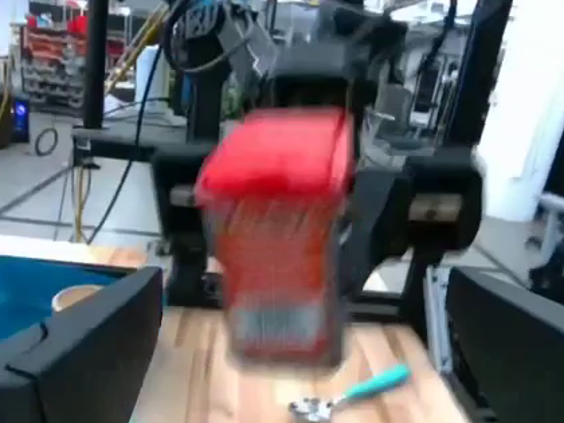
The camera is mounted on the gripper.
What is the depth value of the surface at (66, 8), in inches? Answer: Roughly 174.5 inches from the viewpoint.
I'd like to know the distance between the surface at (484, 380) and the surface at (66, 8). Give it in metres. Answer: roughly 5.362 metres
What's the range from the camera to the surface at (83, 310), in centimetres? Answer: Depth: 7.8 centimetres.
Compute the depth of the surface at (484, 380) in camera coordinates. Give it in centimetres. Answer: It's roughly 9.4 centimetres from the lens.
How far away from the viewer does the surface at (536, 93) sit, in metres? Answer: Close to 3.662 metres.
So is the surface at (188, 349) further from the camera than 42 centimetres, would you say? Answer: yep
